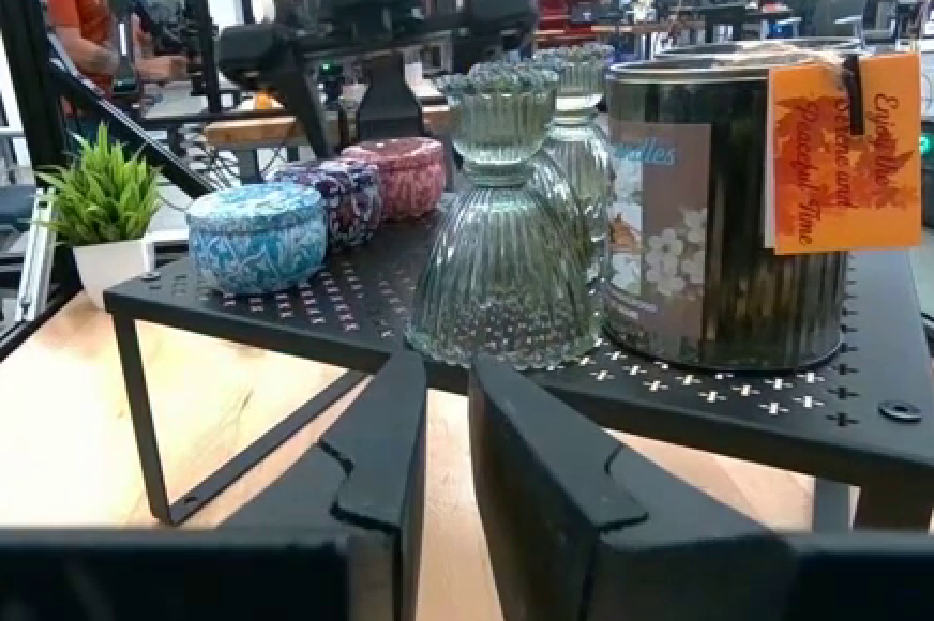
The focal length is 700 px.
1. Tell me how far into the scene the orange tag at <845, 185> sits, measured from the camera.
18.2 cm
2. Tell me how far into the scene the purple holder at <343, 178> sits, measured from the camera.
34.8 cm
3. Do you know how wide the orange tag at <845, 185> is?
3.7 cm
